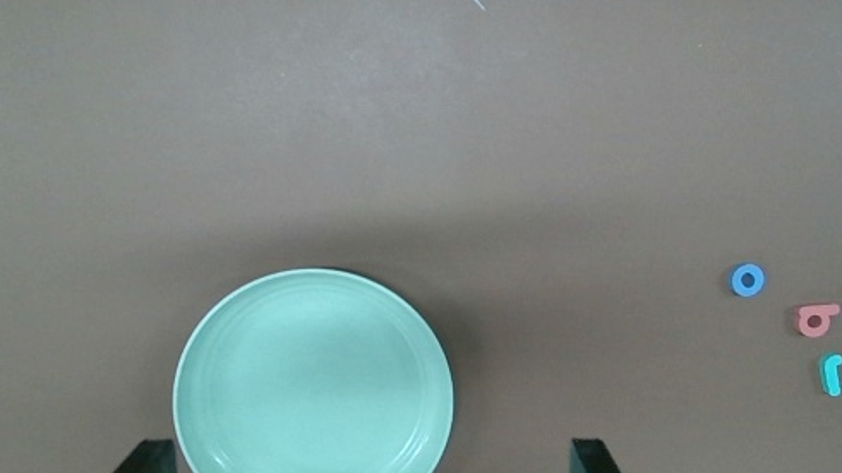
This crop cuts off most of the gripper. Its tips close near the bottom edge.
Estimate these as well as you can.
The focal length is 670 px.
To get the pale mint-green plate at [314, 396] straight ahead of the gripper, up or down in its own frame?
Down.
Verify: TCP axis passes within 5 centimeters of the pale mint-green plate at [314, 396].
No.
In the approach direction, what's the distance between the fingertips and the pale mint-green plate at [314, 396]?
32.0 centimeters.
